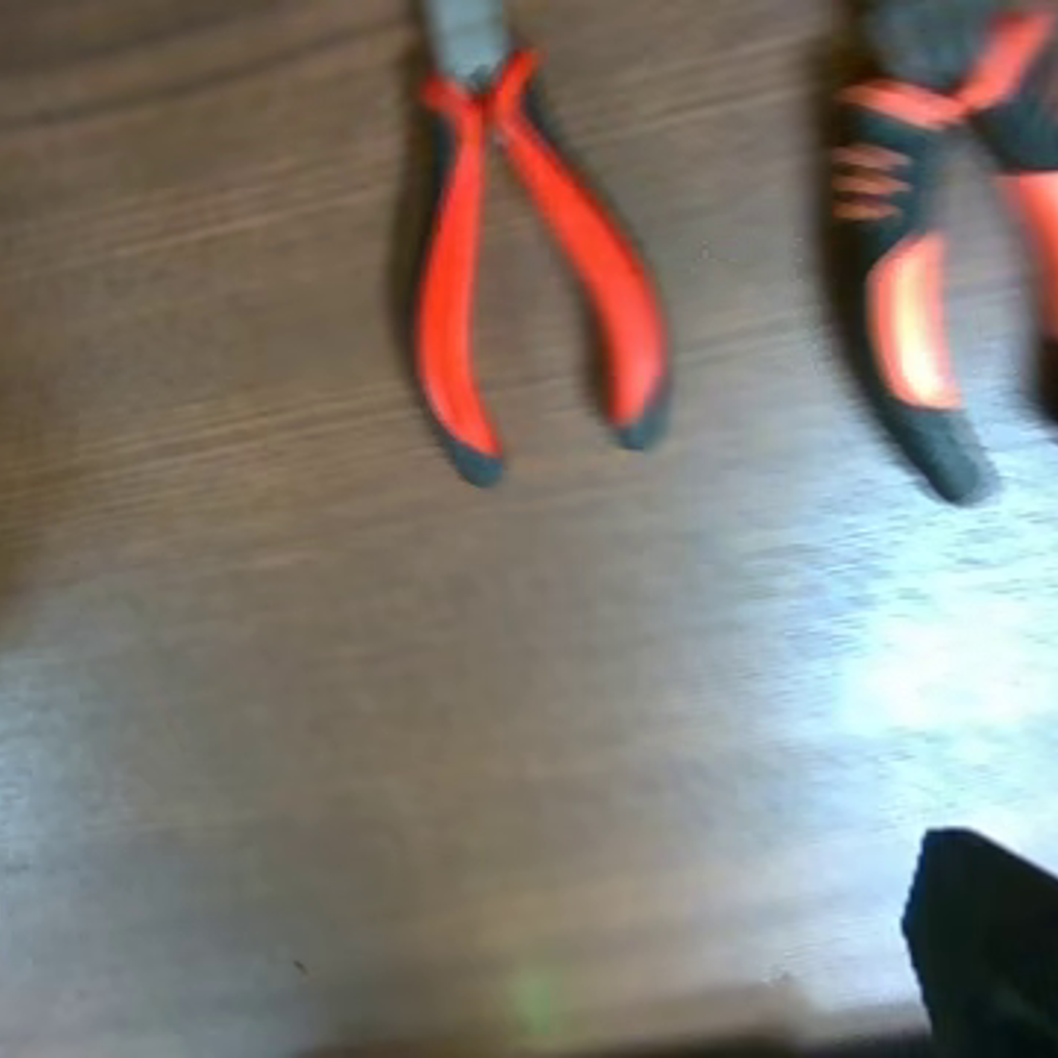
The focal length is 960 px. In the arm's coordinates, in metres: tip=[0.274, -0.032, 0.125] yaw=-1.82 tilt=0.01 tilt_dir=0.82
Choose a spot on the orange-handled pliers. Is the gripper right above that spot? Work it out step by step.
Orange-handled pliers: pixel (477, 92)
Spot straight below the gripper: (454, 455)
Error right in the image ≈ 0.005 m
Error up in the image ≈ 0.071 m
Image right, in the arm's axes = (cos(yaw), sin(yaw)) = (cos(-1.82), sin(-1.82)) = (-0.247, -0.969)
Image up, in the arm's axes = (-sin(yaw), cos(yaw)) = (0.969, -0.247)
Move = error right * image right + error up * image up = 0.005 * (-0.247, -0.969) + 0.071 * (0.969, -0.247) = (0.068, -0.022) m
New position = tip + move = (0.274, -0.032) + (0.068, -0.022) = (0.342, -0.054) m
Distance to move = sqrt(0.068^2 + (-0.022)^2) = 0.071 m
Lined up (within 0.02 m)? 0.071 >= 0.02, so no
